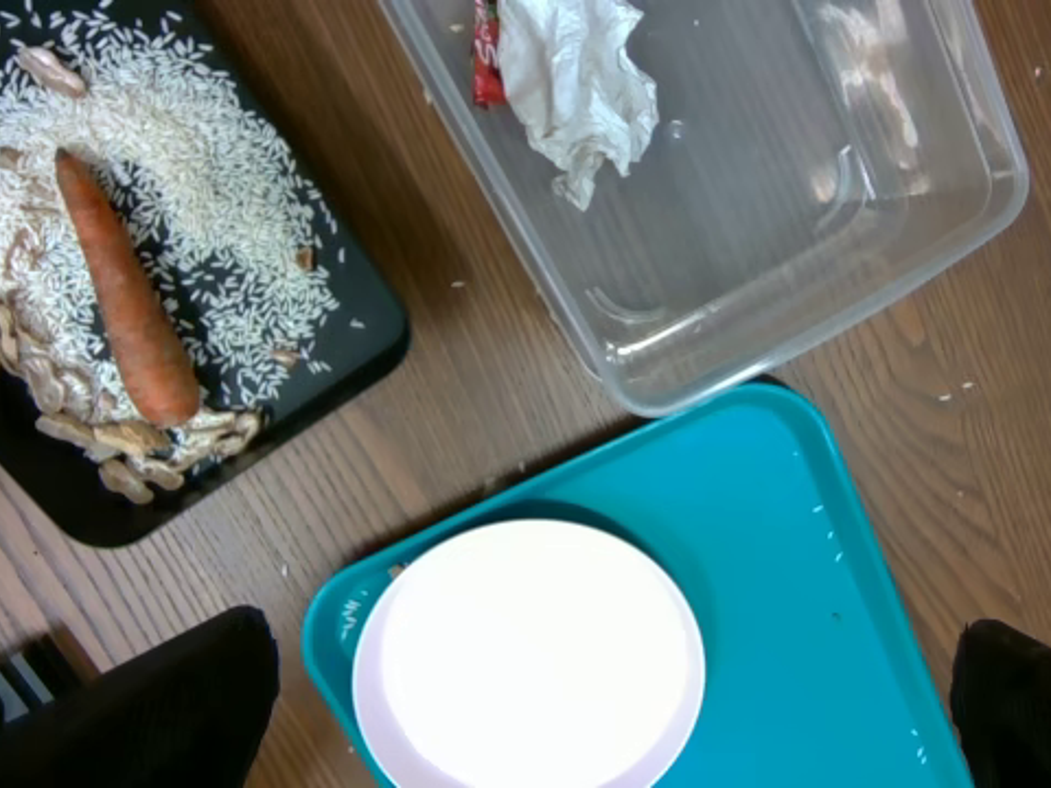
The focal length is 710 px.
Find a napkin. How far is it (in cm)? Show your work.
Location: (583, 90)
Opposite edges: (516, 109), (653, 84)
Span in the image = sqrt((653 - 516)^2 + (109 - 84)^2) = 139 px
Actual span ≈ 5.9 cm
Distance = focal length * actual span / span in the image = 710 * 5.9 / 139 = 30.1 cm
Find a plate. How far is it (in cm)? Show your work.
Location: (530, 659)
Opposite edges: (357, 653), (703, 653)
Span in the image = 703 - 357 = 346 px
Actual span ≈ 18.1 cm
Distance = focal length * actual span / span in the image = 710 * 18.1 / 346 = 37.1 cm
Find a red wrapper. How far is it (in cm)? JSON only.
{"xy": [489, 55], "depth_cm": 30.9}
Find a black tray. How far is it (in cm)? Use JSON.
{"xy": [320, 373], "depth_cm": 34.6}
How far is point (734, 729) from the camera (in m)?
0.421
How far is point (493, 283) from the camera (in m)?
0.355
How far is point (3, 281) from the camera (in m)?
0.316
